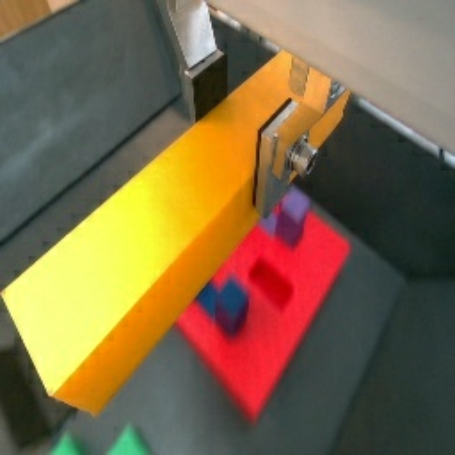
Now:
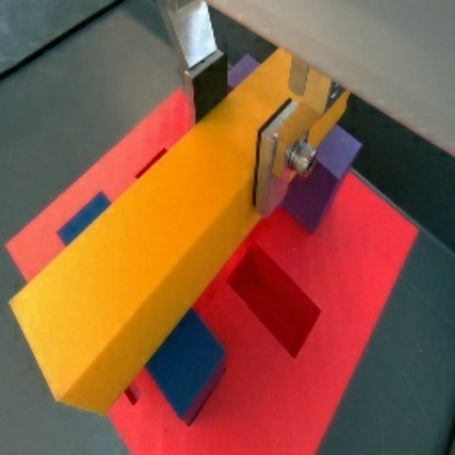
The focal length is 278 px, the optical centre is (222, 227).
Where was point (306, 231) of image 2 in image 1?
[287, 246]
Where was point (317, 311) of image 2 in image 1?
[292, 287]
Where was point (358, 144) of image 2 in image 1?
[308, 201]
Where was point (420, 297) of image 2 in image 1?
[359, 284]
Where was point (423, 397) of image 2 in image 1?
[357, 338]
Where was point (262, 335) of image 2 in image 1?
[264, 298]
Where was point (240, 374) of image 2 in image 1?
[253, 316]
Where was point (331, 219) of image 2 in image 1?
[301, 239]
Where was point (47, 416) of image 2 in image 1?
[149, 350]
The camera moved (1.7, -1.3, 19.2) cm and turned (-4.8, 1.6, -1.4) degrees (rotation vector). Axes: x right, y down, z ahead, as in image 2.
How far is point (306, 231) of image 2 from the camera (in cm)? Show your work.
Same point in image 1: (287, 246)
Lens distortion: small
Without the rotation = (287, 246) rotated by (4.8, -1.6, 1.4) degrees = (279, 224)
Parallax in x = 279 − 306 = -27 px
Pixels from centre = 279 − 222 = 57 px
Depth = (focal length × move right − pixels from centre × move ahead) ÷ parallax = (278 × 1.7 − 57 × 19.2) ÷ (-27) = (472.6 − 1094.4) ÷ (-27) = -621.8 ÷ (-27) = 23.0 cm
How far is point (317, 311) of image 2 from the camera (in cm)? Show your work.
Same point in image 1: (292, 287)
Lens distortion: small, but non-square pixels can throw off triangulation
Estimated depth ≈ 20.1 cm
